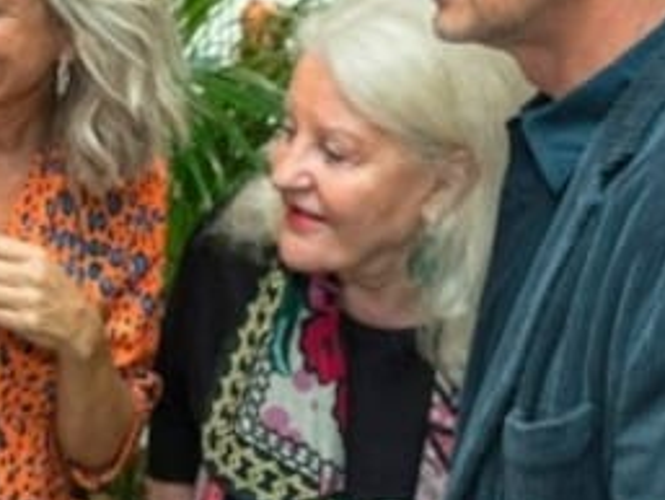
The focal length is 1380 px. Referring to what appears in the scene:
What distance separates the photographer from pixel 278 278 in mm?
1298

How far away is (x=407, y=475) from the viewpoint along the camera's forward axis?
4.07ft

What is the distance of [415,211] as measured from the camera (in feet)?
4.04

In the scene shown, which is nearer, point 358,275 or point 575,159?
point 575,159

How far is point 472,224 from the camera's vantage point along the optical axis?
1.23 m

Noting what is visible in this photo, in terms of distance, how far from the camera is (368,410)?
4.11ft

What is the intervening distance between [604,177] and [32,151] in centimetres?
63

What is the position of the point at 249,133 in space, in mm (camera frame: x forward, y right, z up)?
(2120, -128, 178)

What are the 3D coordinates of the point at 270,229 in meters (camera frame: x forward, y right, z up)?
(1.32, -0.06, 0.02)

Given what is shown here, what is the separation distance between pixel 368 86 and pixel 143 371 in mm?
353

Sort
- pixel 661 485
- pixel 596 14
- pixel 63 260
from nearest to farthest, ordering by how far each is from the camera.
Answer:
pixel 661 485, pixel 596 14, pixel 63 260

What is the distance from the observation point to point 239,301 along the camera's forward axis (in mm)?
1323

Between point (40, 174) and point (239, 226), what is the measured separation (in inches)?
8.3

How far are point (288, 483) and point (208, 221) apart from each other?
30 cm

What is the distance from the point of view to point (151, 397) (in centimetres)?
134

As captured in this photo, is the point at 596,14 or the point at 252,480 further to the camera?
the point at 252,480

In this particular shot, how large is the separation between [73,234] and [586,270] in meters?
0.60

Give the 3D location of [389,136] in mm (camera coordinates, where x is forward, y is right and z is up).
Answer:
(1204, 46, 97)

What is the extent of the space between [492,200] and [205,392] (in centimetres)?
33

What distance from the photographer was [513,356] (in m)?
0.82

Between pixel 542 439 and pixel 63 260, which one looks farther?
pixel 63 260

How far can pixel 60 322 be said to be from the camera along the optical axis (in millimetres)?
1149

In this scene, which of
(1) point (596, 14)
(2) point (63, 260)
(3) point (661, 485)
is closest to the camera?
(3) point (661, 485)
